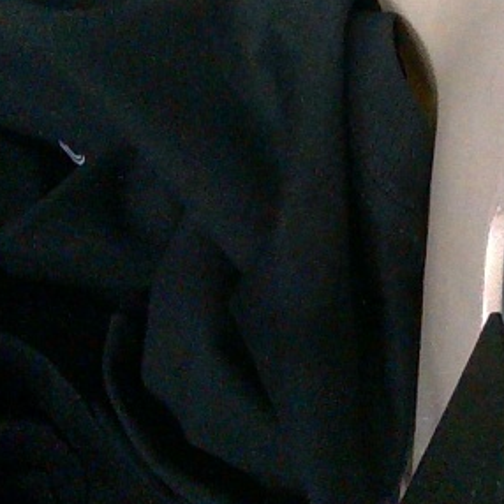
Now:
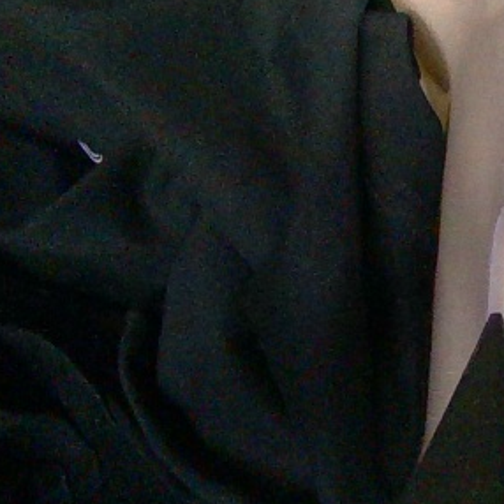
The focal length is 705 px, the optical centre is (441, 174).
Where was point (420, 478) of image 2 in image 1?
on the gripper
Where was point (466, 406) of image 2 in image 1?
on the gripper
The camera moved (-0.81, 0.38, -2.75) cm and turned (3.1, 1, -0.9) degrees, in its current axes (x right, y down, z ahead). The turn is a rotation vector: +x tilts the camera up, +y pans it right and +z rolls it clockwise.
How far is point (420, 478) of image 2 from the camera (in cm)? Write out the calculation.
Match in image 1: it moves with the camera, so can't triangulate
Depth ≈ 6.8 cm
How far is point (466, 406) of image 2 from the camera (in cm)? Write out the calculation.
Match in image 1: it moves with the camera, so can't triangulate
Depth ≈ 7.7 cm
